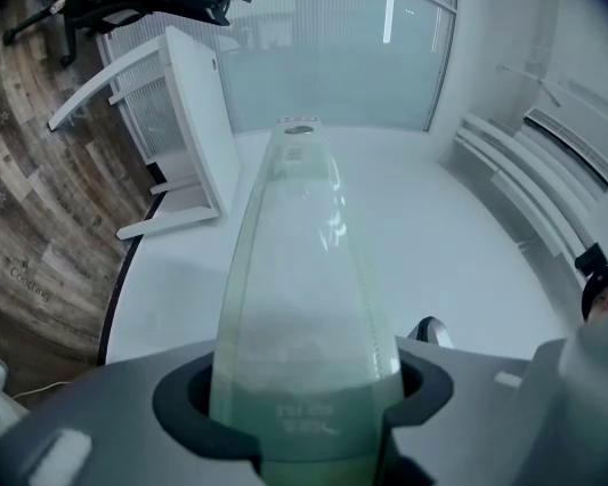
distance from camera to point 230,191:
859 mm
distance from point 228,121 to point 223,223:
676 mm
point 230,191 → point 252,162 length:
454 mm
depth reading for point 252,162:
1184 mm
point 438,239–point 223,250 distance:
1110 mm
